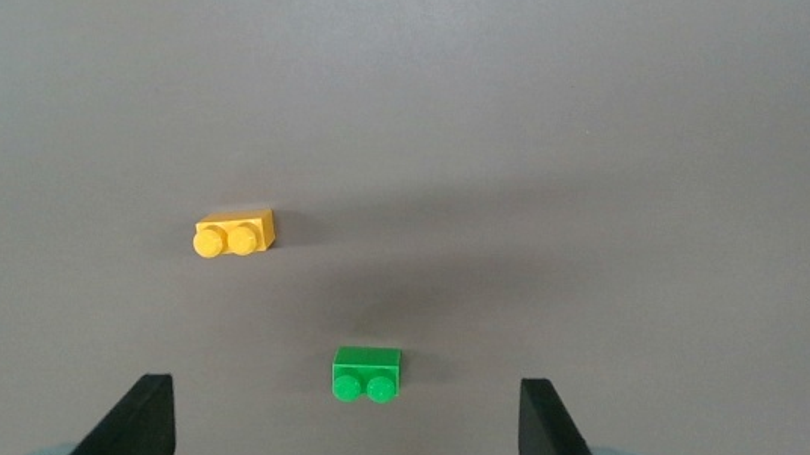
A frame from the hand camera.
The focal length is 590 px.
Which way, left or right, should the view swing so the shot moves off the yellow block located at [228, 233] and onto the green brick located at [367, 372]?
Right.
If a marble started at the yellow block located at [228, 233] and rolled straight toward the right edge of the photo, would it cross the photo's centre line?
Yes.
